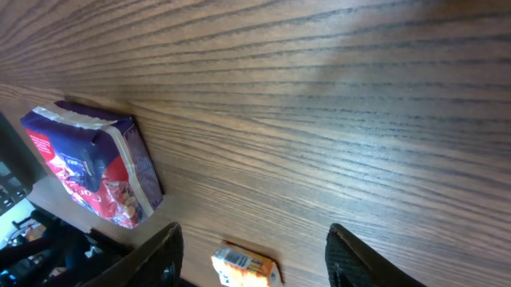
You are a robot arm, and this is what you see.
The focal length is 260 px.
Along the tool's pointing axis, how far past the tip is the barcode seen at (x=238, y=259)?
132 mm
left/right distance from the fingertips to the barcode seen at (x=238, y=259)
17 mm left
